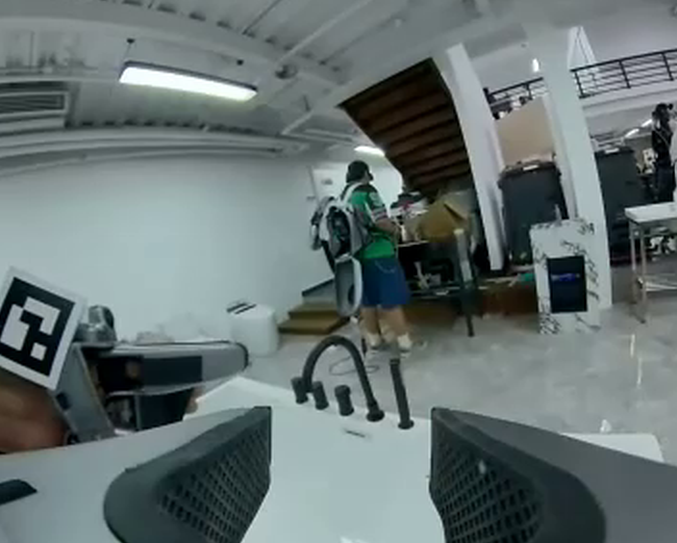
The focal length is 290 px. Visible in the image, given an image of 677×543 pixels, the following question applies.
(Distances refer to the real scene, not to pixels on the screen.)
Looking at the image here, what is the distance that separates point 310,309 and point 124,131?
2977mm

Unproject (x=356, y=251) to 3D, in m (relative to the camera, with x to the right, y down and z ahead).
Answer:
(0.130, -0.144, 2.055)

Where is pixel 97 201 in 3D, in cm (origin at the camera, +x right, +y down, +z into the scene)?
(-246.0, -71.5, 244.3)

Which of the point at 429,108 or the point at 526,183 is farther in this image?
the point at 429,108

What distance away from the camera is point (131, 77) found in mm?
1551

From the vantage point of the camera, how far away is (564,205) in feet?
7.43

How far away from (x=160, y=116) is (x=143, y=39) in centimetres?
128.1

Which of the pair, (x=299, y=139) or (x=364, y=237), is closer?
(x=364, y=237)

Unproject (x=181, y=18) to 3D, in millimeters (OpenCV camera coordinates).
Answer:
(-1106, -1772, 1518)

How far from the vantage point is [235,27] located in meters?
1.84

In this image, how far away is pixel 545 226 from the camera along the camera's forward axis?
1995 mm

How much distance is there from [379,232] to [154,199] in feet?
8.36

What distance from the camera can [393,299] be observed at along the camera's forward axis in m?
2.13

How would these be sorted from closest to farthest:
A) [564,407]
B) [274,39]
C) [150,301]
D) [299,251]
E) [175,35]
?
[564,407], [175,35], [274,39], [150,301], [299,251]

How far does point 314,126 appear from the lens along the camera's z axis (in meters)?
3.93

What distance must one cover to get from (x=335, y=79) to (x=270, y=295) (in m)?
2.83

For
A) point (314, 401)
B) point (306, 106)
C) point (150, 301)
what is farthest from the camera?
point (306, 106)

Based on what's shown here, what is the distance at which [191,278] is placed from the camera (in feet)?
10.35

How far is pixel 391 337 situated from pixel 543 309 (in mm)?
1275

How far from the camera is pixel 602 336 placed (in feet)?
5.32

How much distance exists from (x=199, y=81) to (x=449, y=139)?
3234 mm

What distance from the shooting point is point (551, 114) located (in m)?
2.73

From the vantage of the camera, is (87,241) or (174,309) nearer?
(87,241)
